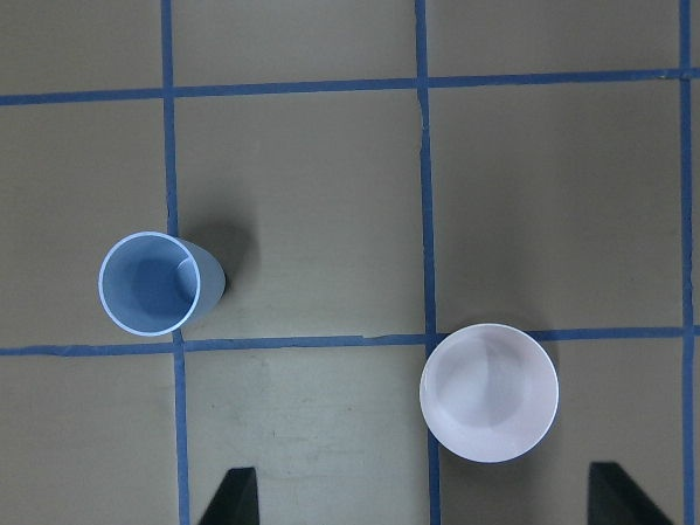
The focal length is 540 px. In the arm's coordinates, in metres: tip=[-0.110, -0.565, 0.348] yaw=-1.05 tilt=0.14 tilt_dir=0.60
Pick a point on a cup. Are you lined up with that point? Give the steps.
Cup: pixel (159, 281)
Going straight down, the gripper lands at: (398, 352)
Error right in the picture ≈ -0.217 m
Error up in the picture ≈ 0.072 m
Picture right, in the arm's axes = (cos(yaw), sin(yaw)) = (cos(-1.05), sin(-1.05)) = (0.498, -0.867)
Picture up, in the arm's axes = (-sin(yaw), cos(yaw)) = (0.867, 0.498)
Move = error right × picture right + error up × picture up = -0.217 × (0.498, -0.867) + 0.072 × (0.867, 0.498) = (-0.046, 0.224) m
New position = tip + move = (-0.110, -0.565) + (-0.046, 0.224) = (-0.156, -0.341) m
Length of the move = √((-0.046)² + 0.224²) = 0.229 m
Lined up (within 0.02 m)? 0.229 ≥ 0.02, so no
